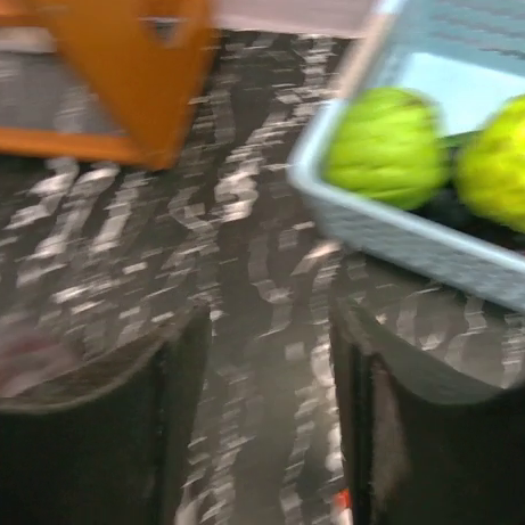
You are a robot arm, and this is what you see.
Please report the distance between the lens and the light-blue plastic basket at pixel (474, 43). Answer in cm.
35.6 centimetres

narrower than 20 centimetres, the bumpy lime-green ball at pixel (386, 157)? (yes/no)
Yes

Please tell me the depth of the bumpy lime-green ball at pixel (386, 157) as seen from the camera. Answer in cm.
23.9 centimetres

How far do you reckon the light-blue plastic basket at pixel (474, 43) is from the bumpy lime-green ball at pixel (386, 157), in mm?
191 millimetres

